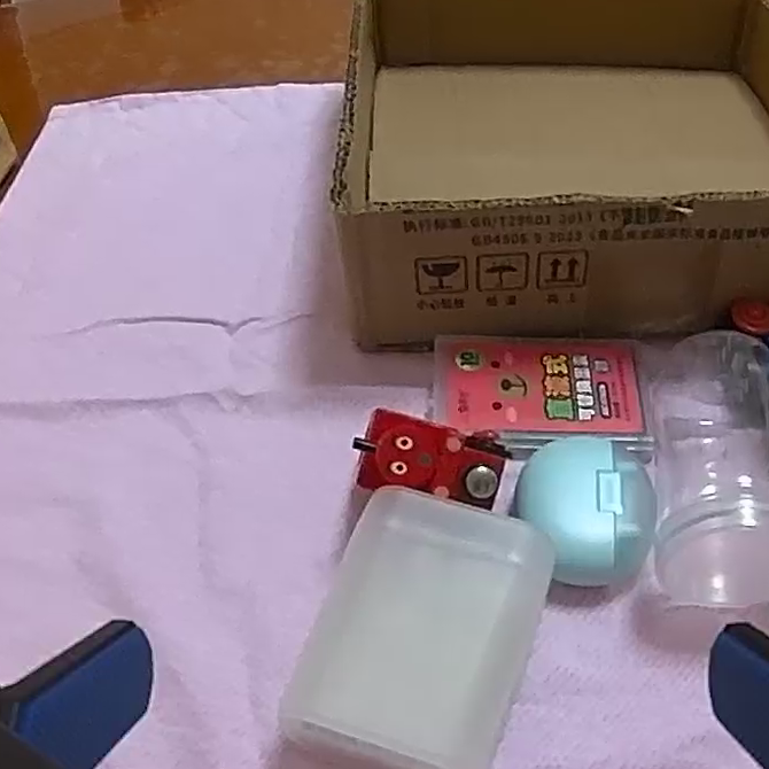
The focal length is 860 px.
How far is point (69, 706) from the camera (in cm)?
10.9
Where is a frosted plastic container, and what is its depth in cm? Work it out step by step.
Pixel: (406, 678)
Endpoints: (323, 602), (523, 671)
Size in pixels = sqrt((523 - 323)^2 + (671 - 602)^2) = 212 px
Real size: about 6.3 cm
Distance = focal length * real size / size in pixels = 860 * 6.3 / 212 = 25.6 cm
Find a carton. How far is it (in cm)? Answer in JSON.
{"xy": [559, 155], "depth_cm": 44.3}
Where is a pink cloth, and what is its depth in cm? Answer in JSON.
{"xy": [132, 414], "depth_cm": 34.8}
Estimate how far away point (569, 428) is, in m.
0.328
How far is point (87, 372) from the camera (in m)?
0.364
